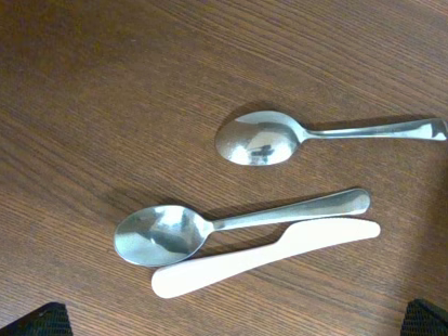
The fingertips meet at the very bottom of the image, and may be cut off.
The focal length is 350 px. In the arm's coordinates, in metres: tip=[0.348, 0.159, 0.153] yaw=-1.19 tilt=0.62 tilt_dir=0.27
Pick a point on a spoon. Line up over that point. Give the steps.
Spoon: pixel (263, 136)
Where the gripper would land: (220, 278)
Error right in the picture: about 0.031 m
Error up in the picture: about 0.106 m
Picture right, in the arm's axes = (cos(yaw), sin(yaw)) = (cos(-1.19), sin(-1.19)) = (0.372, -0.928)
Picture up, in the arm's axes = (-sin(yaw), cos(yaw)) = (0.928, 0.372)
Move = error right * picture right + error up * picture up = 0.031 * (0.372, -0.928) + 0.106 * (0.928, 0.372) = (0.110, 0.011) m
Target = tip + move = (0.348, 0.159) + (0.110, 0.011) = (0.458, 0.170) m
Length of the move = sqrt(0.110^2 + 0.011^2) = 0.111 m
Lined up already (within 0.02 m)? 0.111 >= 0.02, so no
